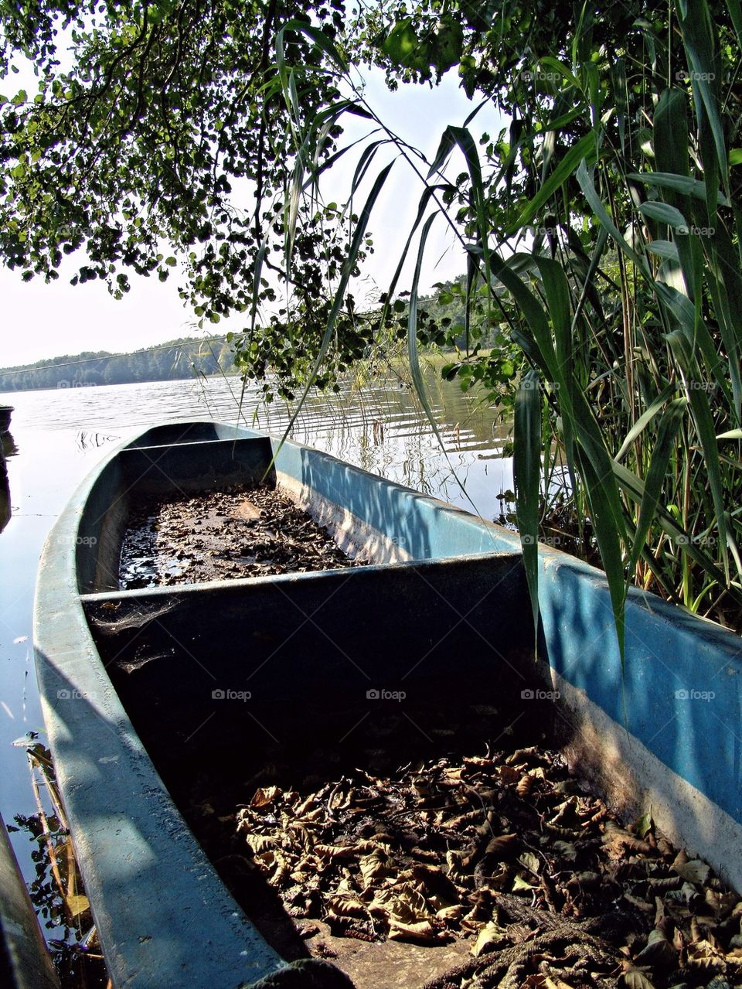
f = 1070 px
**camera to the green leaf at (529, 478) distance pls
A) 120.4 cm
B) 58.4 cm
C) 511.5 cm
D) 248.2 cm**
A

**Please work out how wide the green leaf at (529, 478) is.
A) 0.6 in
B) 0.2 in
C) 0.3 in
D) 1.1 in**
D

